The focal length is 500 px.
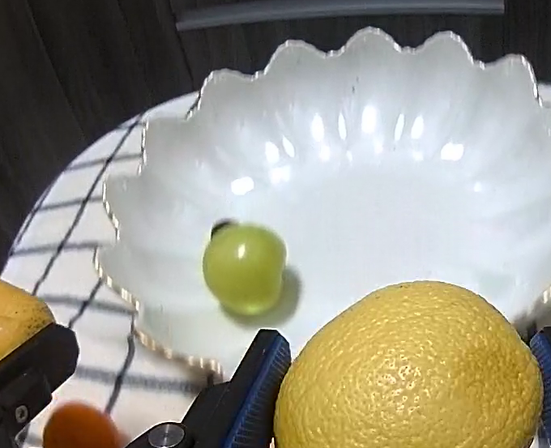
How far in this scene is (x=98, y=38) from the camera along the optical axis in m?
0.969

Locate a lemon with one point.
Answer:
[407, 406]

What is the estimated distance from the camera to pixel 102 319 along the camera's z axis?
322 mm

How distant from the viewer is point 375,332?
9.7 centimetres

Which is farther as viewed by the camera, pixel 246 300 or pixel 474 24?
pixel 474 24

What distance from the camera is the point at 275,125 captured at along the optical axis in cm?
37.9

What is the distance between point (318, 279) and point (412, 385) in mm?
209

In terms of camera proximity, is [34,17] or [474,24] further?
[34,17]

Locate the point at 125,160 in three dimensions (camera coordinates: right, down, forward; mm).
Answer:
(-143, -56, 453)

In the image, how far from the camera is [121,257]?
0.903 feet

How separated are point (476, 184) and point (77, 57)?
39.01 inches

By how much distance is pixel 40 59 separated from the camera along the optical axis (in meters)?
1.033

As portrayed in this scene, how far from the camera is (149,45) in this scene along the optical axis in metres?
0.943

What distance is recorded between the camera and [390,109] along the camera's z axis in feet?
1.185

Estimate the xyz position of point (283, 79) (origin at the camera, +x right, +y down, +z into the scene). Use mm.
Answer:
(3, -110, 377)

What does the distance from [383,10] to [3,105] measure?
0.807 metres

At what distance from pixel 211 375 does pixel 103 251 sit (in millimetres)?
90

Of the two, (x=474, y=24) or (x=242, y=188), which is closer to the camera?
(x=242, y=188)
